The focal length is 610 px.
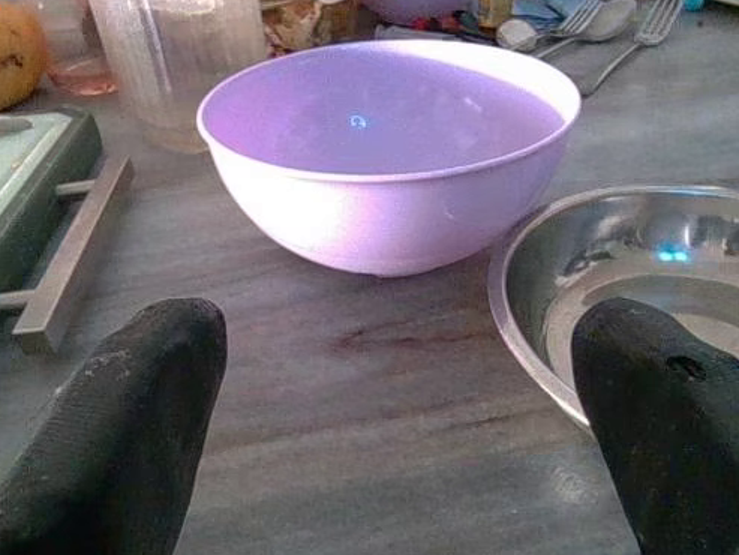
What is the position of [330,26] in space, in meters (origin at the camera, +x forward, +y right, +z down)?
(0.435, -0.029, -0.178)

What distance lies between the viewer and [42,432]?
61 mm

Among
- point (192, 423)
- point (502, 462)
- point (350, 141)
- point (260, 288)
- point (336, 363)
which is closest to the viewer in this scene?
point (192, 423)

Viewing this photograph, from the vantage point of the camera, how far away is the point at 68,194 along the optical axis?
288mm

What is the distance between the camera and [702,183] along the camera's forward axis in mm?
280

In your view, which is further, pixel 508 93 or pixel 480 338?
pixel 508 93

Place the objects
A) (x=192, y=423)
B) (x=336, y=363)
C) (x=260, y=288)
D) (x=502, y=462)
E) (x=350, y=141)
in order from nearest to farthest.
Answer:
1. (x=192, y=423)
2. (x=502, y=462)
3. (x=336, y=363)
4. (x=260, y=288)
5. (x=350, y=141)

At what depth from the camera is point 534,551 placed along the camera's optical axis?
0.472ft

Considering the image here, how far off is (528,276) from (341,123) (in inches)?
4.74

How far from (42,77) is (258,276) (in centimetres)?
33.8

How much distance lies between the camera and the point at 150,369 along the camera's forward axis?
7.1cm

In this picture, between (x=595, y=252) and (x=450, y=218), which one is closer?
(x=450, y=218)

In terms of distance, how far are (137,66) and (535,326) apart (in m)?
0.246

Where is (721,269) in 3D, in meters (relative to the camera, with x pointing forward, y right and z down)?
(0.215, 0.124, -0.003)

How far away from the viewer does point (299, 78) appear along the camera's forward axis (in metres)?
0.270

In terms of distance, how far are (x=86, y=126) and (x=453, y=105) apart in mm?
208

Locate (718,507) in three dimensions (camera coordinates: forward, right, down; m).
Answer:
(0.062, 0.036, 0.024)

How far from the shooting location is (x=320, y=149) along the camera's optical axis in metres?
0.268

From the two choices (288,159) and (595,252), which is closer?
(595,252)

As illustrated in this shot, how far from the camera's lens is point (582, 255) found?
21.5 cm

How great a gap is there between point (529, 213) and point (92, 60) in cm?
35.8

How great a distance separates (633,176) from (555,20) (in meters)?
0.261

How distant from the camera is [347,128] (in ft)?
0.905
